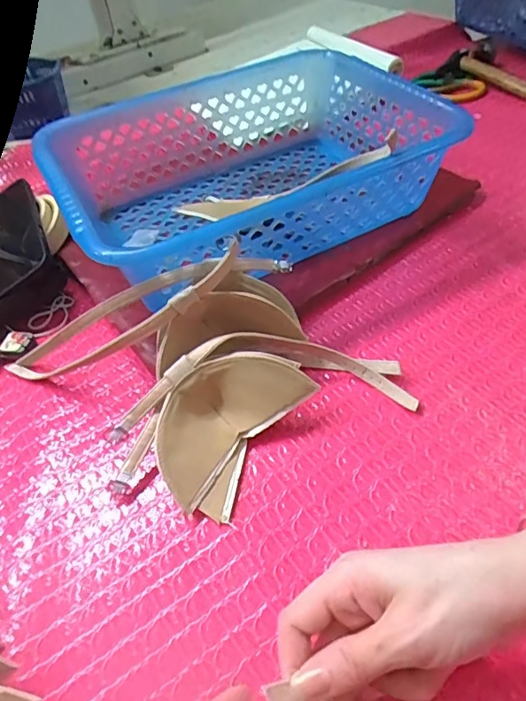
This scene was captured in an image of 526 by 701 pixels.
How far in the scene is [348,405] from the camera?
378 mm

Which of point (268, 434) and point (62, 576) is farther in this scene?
point (268, 434)

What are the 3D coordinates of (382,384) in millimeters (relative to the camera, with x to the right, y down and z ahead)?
(93, 27, 385)

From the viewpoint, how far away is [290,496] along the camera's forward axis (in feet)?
1.094

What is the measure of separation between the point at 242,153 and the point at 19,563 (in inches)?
19.18

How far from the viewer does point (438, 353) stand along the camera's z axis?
0.405 meters

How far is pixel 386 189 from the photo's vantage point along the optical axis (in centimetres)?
44.2

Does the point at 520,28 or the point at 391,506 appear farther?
the point at 520,28

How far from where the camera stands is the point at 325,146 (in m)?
0.610

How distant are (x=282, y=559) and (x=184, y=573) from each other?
61 millimetres

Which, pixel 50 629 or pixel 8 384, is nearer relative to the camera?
pixel 50 629

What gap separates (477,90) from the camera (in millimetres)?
734

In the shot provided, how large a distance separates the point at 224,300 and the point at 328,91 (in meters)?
0.370

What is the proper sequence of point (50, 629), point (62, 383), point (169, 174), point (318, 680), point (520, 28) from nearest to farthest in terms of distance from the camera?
point (318, 680) → point (50, 629) → point (62, 383) → point (169, 174) → point (520, 28)

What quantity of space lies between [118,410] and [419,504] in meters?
0.236

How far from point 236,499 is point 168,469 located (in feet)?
0.165

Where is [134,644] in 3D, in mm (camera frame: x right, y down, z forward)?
(-74, 168, 282)

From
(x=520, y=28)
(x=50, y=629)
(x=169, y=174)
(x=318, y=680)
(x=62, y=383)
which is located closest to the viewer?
(x=318, y=680)

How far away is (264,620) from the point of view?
0.929 ft

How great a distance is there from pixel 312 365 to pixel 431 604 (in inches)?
8.93

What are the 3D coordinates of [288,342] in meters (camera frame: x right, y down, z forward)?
(0.020, -0.007, 0.382)

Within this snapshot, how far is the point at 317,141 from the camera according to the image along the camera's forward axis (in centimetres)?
61.8

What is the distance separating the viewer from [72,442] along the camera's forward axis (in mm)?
378
